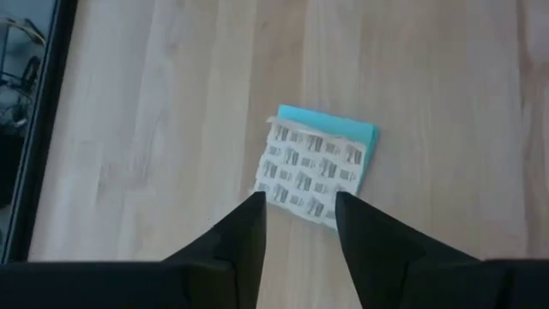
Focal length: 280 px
**Question:** How far forward until the jaws are level with the blue underside at (331, 130)?
**Answer:** 9.0 centimetres.

**Question:** Sideways move to line up with the blue underside at (331, 130), please.
**Answer:** Right: 2.7 centimetres.

**Question:** In the wrist camera's image, what's the vertical gap between the blue underside at (331, 130) and the gripper's pointing direction?
**Answer:** Up: 0.7 centimetres.

